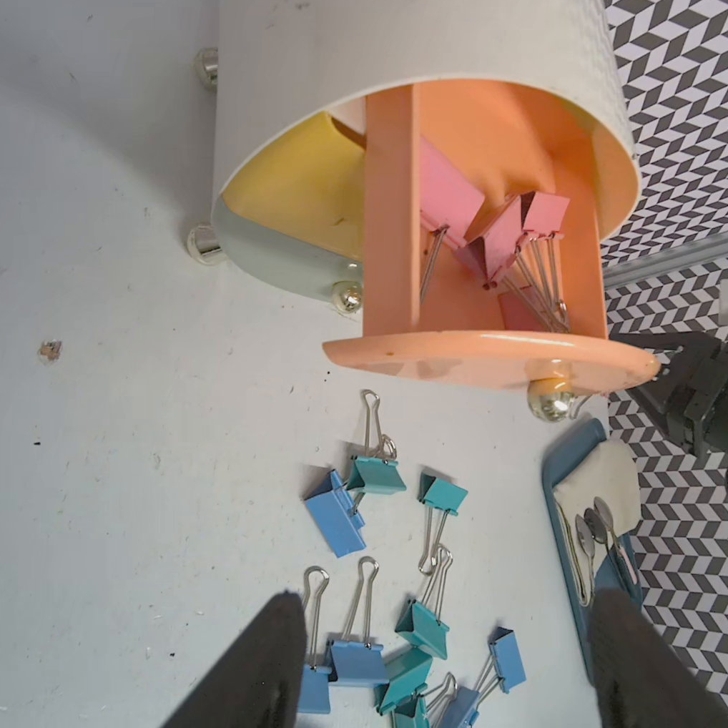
distance from camera to the blue clip at <334, 511>: 35.0 cm
left or right the blue clip at <334, 511>: left
